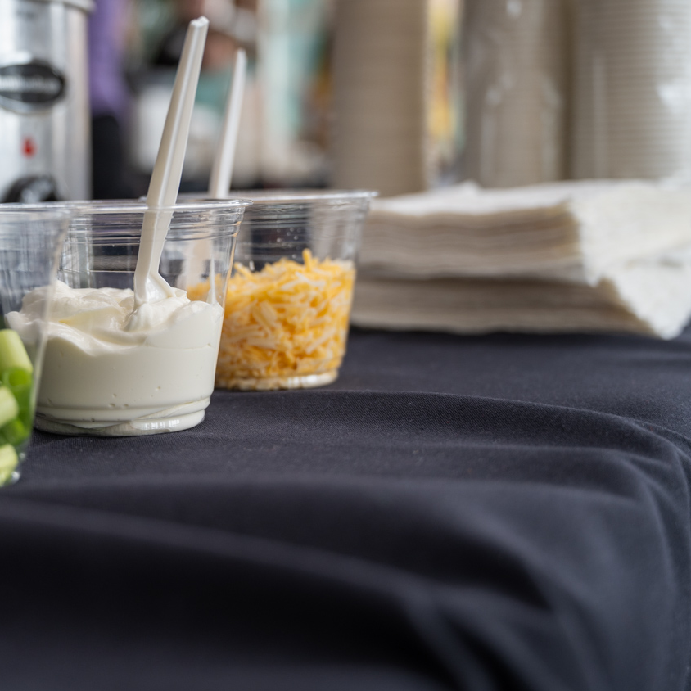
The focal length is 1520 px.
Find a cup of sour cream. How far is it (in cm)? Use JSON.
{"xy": [124, 332], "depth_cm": 48.5}
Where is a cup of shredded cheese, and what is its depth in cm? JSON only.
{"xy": [289, 289], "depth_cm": 55.9}
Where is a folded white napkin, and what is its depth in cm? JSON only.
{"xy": [536, 259], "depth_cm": 67.0}
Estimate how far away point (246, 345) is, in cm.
56.7
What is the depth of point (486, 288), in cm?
71.5
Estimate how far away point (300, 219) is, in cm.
57.5
